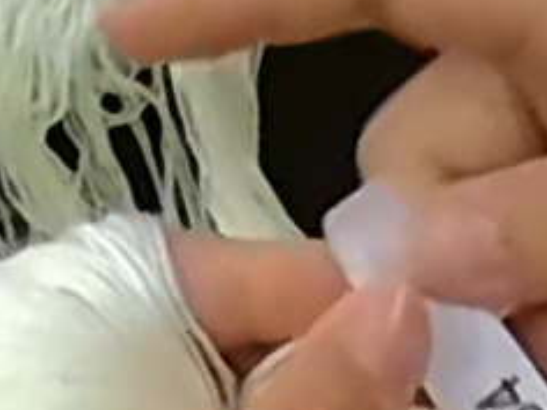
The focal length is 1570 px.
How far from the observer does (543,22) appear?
8.89 inches

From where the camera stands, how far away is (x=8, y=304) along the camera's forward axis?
8.60 inches

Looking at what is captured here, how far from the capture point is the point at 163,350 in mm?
224

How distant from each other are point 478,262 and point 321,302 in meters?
0.02

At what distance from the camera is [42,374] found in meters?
0.21

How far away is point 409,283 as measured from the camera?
0.752 ft

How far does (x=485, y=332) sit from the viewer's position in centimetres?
23.3

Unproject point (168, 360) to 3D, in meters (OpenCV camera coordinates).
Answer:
(-0.015, 0.022, 0.225)

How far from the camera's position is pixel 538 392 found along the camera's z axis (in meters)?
0.23

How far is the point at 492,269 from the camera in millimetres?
226

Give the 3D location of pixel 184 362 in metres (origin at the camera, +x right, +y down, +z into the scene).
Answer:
(-0.013, 0.023, 0.227)

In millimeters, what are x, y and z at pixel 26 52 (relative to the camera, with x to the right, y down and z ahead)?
(-66, -41, 420)

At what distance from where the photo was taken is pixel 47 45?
0.42m

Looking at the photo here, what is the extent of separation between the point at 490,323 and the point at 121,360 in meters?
0.06
